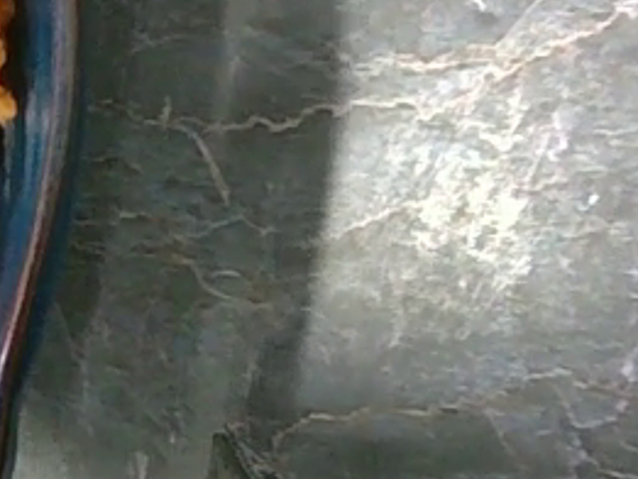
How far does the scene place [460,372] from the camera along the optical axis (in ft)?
0.452

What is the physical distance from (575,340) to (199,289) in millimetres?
53

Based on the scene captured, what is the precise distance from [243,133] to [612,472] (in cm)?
6.4

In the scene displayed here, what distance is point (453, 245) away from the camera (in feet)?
0.450

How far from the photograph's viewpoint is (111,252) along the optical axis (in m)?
0.163

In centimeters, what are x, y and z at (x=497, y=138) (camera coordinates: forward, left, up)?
(13.4, -2.0, 1.2)

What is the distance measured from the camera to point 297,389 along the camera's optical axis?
0.149 m

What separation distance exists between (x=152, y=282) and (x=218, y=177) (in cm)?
2.0

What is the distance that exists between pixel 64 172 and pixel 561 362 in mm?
77

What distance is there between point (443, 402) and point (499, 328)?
0.039 ft

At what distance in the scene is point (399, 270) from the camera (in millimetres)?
141

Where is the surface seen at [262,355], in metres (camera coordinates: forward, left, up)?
(0.151, 0.008, -0.016)

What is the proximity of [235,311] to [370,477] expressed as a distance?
0.030 metres

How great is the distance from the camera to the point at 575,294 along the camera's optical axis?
0.429 feet

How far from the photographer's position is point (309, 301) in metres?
0.147

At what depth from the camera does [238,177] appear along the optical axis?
5.94 inches

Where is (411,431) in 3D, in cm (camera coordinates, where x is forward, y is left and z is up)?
(14.1, -1.1, -2.5)

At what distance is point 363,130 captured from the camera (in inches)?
5.57
